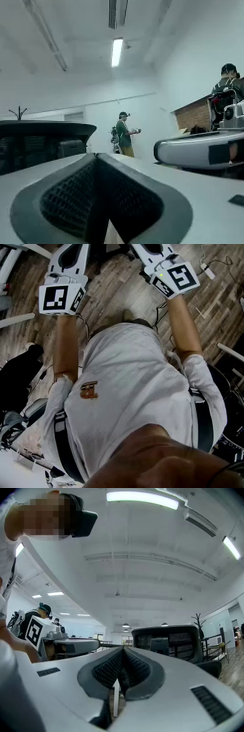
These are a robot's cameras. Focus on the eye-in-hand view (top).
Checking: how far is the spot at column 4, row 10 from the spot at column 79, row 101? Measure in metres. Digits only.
3.997

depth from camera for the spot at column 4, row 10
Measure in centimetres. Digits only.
216.3

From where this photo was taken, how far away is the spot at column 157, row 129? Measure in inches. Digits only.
242.7

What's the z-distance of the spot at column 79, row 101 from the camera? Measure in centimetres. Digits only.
558.9

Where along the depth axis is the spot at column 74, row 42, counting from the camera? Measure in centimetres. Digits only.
411.7

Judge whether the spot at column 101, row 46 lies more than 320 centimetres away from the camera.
Yes

